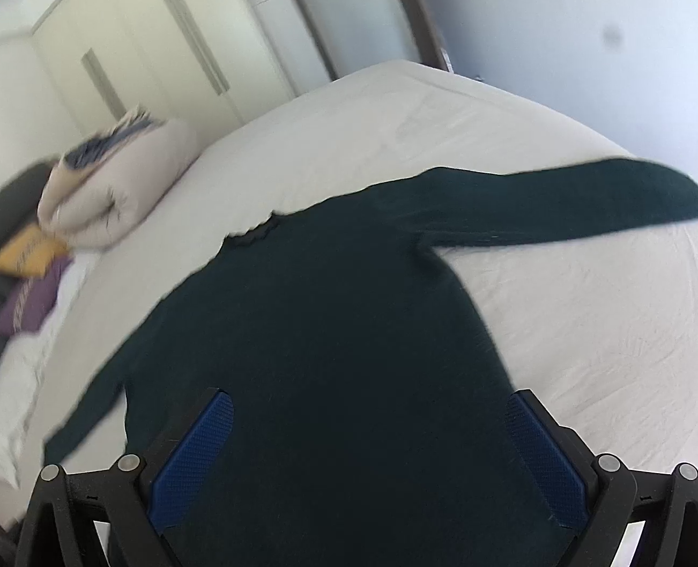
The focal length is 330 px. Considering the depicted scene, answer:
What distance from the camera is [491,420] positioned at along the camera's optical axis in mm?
241

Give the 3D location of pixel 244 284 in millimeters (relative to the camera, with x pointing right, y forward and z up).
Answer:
(-166, 508, -1)

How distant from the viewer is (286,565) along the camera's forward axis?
0.685ft

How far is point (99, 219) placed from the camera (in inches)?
46.92

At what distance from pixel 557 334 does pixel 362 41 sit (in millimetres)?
3844

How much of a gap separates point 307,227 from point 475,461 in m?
0.432

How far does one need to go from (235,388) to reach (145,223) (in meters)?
1.217

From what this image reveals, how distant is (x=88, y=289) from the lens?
1.137 m

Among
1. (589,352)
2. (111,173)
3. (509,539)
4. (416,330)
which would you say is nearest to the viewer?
(509,539)

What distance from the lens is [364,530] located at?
21.6cm

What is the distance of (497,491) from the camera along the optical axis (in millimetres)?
199

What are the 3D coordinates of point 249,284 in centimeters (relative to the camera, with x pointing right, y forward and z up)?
(-15.6, 50.1, -0.1)

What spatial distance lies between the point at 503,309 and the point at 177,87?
10.264ft

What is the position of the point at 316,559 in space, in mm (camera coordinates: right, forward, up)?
(-32, 207, -231)

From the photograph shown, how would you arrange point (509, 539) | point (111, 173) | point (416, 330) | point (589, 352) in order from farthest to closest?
point (111, 173) → point (416, 330) → point (589, 352) → point (509, 539)

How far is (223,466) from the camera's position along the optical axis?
30.3cm

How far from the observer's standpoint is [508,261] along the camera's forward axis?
349mm

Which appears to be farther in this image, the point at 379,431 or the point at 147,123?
the point at 147,123

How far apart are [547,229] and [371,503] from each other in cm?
35.3

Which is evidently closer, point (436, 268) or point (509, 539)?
point (509, 539)

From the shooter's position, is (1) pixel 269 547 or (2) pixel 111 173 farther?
(2) pixel 111 173

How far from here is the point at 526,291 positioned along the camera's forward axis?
313 millimetres

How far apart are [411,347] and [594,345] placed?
0.182m
